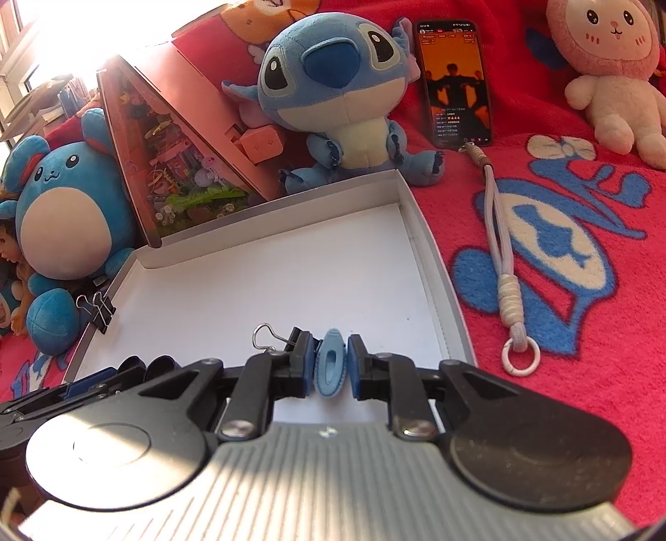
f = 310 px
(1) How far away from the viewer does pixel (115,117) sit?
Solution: 239 millimetres
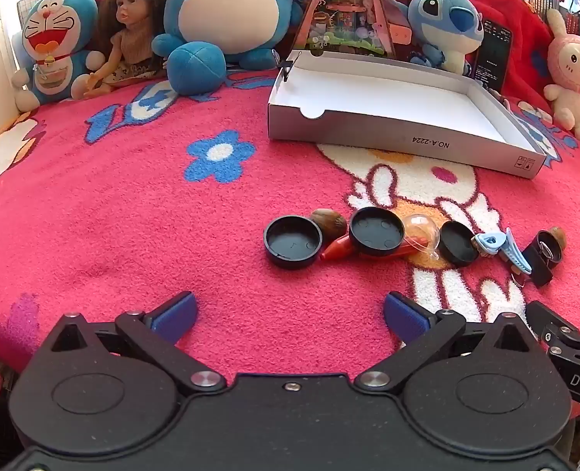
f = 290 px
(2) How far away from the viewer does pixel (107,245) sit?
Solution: 173 millimetres
